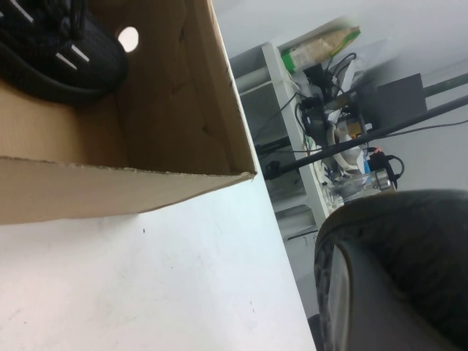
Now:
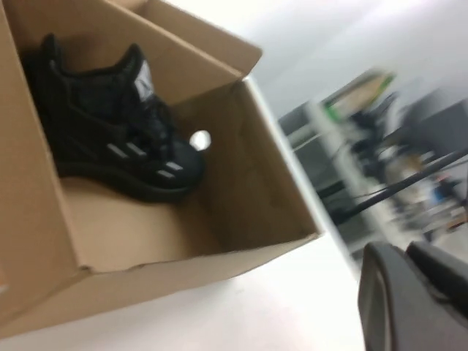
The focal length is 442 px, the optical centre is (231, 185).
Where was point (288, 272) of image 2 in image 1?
[210, 218]
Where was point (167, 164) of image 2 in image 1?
[71, 48]
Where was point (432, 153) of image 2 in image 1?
[372, 125]
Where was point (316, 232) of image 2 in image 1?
[250, 171]
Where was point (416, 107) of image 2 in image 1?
[371, 73]
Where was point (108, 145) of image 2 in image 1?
out of view
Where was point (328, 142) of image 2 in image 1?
[279, 92]
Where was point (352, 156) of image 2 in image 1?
[299, 110]
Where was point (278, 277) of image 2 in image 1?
[198, 222]
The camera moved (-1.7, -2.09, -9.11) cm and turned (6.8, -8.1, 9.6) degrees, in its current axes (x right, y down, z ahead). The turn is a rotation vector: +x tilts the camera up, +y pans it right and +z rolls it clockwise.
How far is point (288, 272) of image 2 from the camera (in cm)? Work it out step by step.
Same point in image 1: (210, 218)
Lens distortion: small
Corrected for the turn = (210, 218) rotated by (-6.8, 8.1, -9.6) degrees = (283, 269)
Parallax in x = 283 - 288 = -5 px, too small to triangulate
Depth ≈ 62.8 cm
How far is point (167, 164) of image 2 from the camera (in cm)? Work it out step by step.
Same point in image 1: (71, 48)
Lens distortion: small
Corrected for the turn = (71, 48) rotated by (-6.8, 8.1, -9.6) degrees = (127, 129)
Parallax in x = 127 - 167 = -40 px
Pixels from centre = 127 - 231 = -104 px
Depth = (focal length · move right - pixels from centre · move ahead) / parallax = (442 · (-1.7) - (-104) · (-9.11)) / (-40) = (-751.4 - 947.44) / (-40) = -1698.84 / (-40) = 42.5 cm
